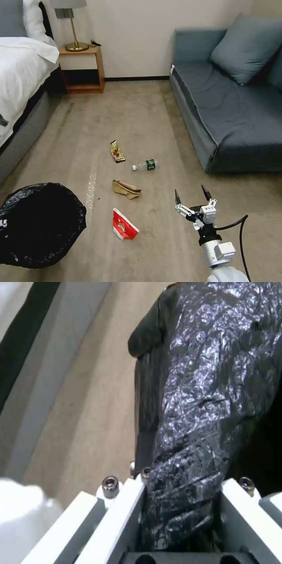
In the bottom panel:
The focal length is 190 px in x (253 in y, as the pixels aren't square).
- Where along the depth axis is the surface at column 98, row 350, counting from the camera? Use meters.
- 0.65 m
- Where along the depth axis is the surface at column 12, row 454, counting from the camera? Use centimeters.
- 48 cm
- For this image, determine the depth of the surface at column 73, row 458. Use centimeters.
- 52 cm
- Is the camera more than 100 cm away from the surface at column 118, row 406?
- No
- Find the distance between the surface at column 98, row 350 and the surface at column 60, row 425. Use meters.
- 0.23 m
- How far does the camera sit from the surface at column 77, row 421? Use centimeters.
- 56 cm
